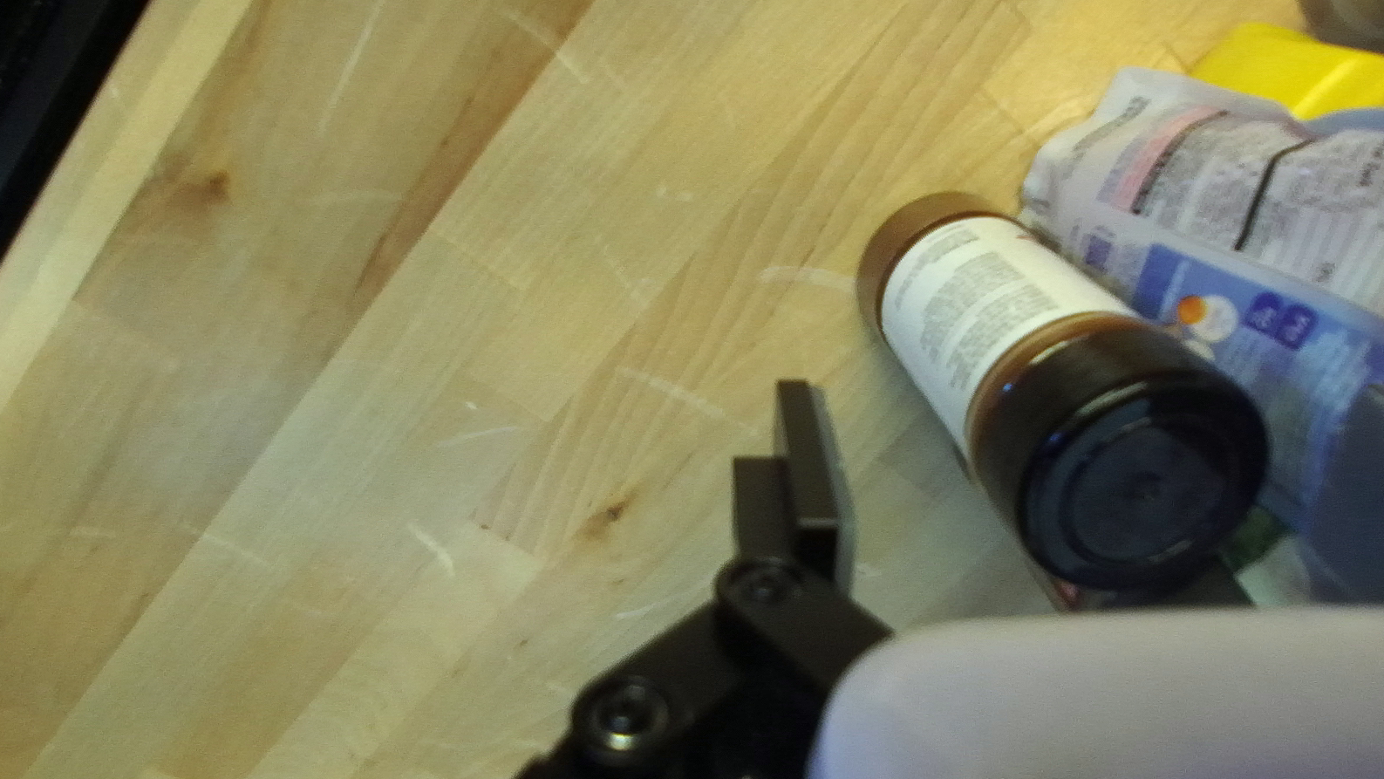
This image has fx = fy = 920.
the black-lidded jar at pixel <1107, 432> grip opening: 0.04 meters.
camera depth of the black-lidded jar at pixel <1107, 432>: 0.15 meters.
